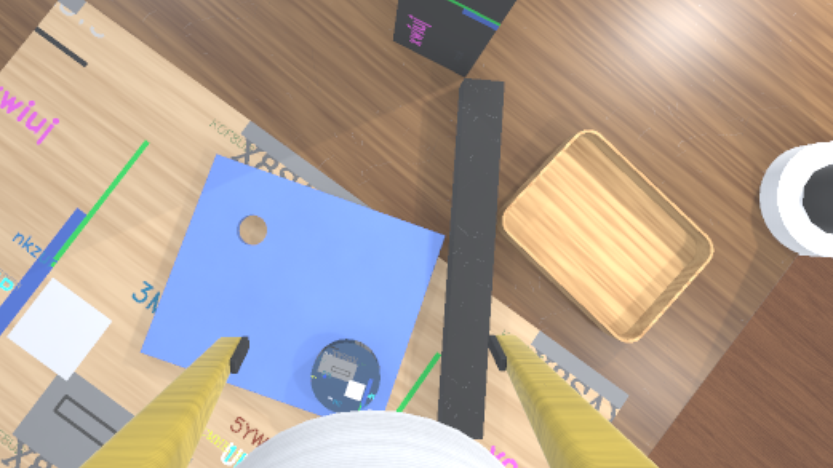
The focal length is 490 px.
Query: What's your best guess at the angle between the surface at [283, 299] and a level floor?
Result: 0 degrees
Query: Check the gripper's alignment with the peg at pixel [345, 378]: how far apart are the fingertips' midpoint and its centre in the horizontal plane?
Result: 8cm
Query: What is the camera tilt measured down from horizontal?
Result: 84 degrees
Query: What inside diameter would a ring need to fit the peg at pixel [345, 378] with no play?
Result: 5cm
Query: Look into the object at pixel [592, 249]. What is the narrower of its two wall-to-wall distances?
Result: 10cm
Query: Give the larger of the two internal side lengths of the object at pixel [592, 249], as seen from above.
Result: 13cm
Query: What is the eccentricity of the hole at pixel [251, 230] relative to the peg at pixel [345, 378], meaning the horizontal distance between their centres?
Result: 13cm
